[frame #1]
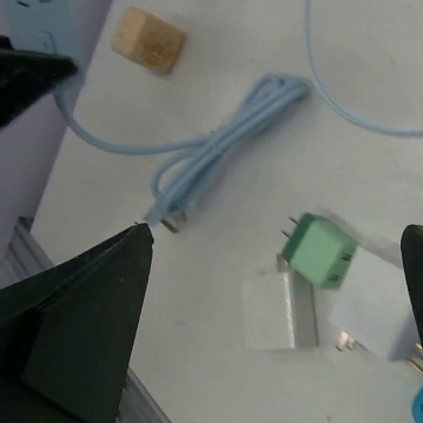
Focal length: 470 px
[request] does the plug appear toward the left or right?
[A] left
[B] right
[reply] B
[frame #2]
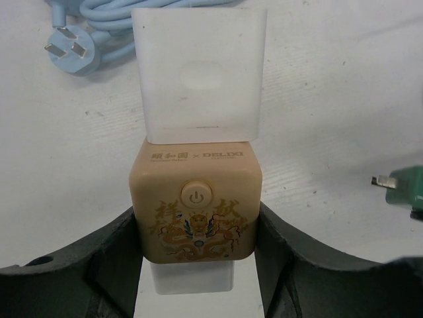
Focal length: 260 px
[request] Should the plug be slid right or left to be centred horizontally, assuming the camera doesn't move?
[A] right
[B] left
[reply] A
